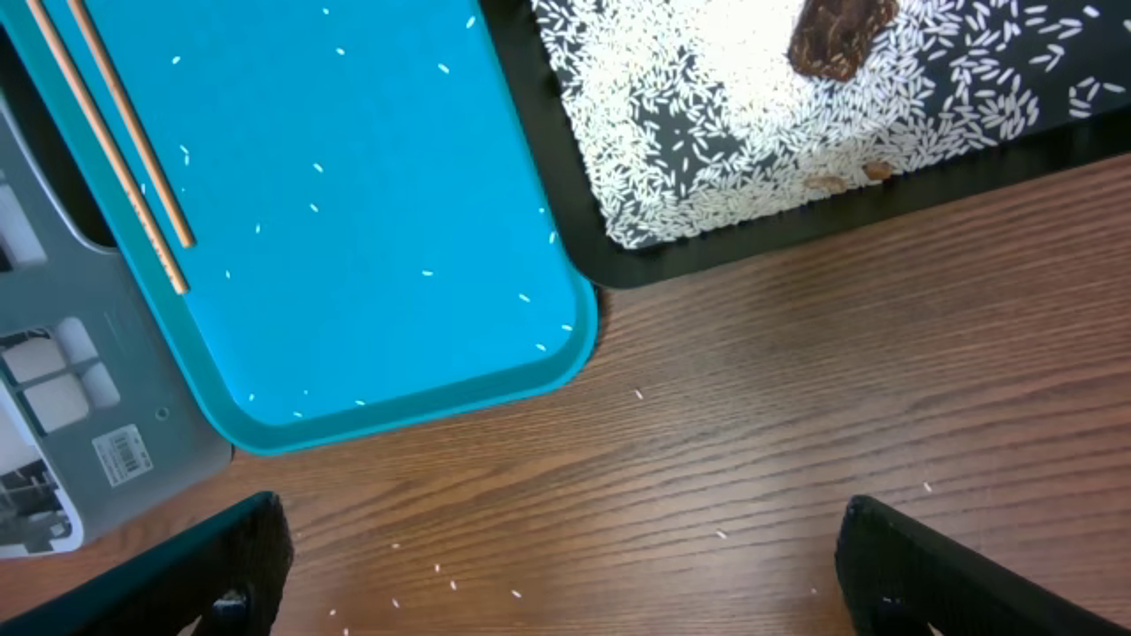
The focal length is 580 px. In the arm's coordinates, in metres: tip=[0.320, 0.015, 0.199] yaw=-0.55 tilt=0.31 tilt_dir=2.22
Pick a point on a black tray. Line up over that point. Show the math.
Black tray: at (1057, 149)
Where the gripper would land: (679, 269)
Offset right in the picture ≈ 0.137 m
Offset up in the picture ≈ 0.056 m
Picture right, in the arm's axes = (cos(yaw), sin(yaw)) = (cos(-0.55), sin(-0.55)) = (0.853, -0.523)
Picture up, in the arm's axes = (-sin(yaw), cos(yaw)) = (0.523, 0.853)
Move = offset right × picture right + offset up × picture up = 0.137 × (0.853, -0.523) + 0.056 × (0.523, 0.853) = (0.146, -0.024) m
New position = tip + move = (0.320, 0.015) + (0.146, -0.024) = (0.466, -0.009) m
Distance to move = √(0.146² + (-0.024)²) = 0.148 m
Lined up already (within 0.02 m)? 0.148 ≥ 0.02, so no
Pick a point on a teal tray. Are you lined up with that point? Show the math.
Teal tray: at (386, 310)
Where the gripper would land: (679, 269)
Offset right in the picture ≈ -0.171 m
Offset up in the picture ≈ -0.041 m
Picture right, in the arm's axes = (cos(yaw), sin(yaw)) = (cos(-0.55), sin(-0.55)) = (0.853, -0.523)
Picture up, in the arm's axes = (-sin(yaw), cos(yaw)) = (0.523, 0.853)
Move = offset right × picture right + offset up × picture up = -0.171 × (0.853, -0.523) + (-0.041) × (0.523, 0.853) = (-0.167, 0.054) m
New position = tip + move = (0.320, 0.015) + (-0.167, 0.054) = (0.153, 0.069) m
Distance to move = √((-0.167)² + 0.054²) = 0.176 m
Lined up (within 0.02 m)? 0.176 ≥ 0.02, so no
